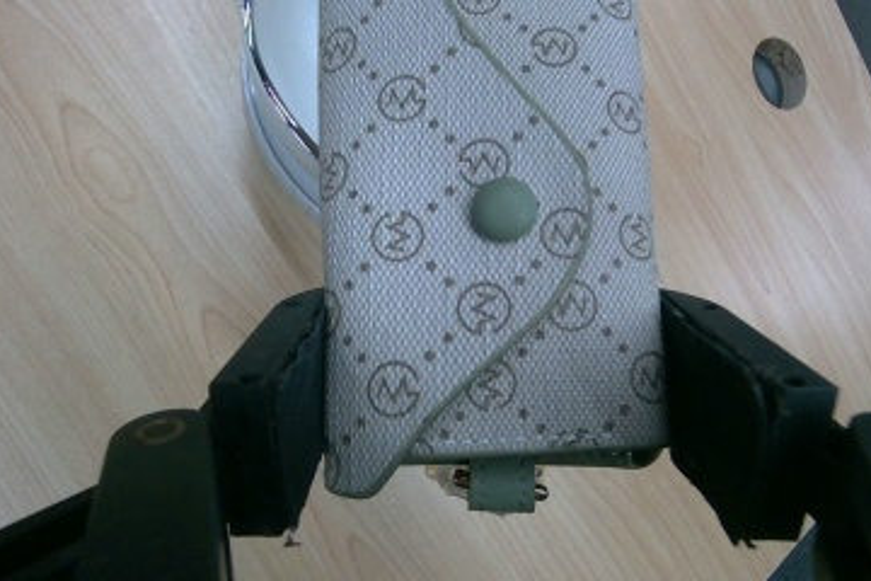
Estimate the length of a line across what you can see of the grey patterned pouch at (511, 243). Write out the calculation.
Actual span: about 5.4 cm
Opposite edges: (324, 248), (651, 241)
Span in the image = sqrt((651 - 324)^2 + (248 - 241)^2) = 327 px
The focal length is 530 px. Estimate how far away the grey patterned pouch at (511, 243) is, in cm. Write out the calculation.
Distance = focal length * actual span / span in the image = 530 * 5.4 / 327 = 8.8 cm
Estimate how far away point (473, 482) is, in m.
0.085
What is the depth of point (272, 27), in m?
0.174
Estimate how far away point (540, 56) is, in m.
0.089
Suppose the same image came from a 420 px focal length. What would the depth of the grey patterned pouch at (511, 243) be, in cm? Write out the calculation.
Distance = focal length * actual span / span in the image = 420 * 5.4 / 327 = 6.9 cm
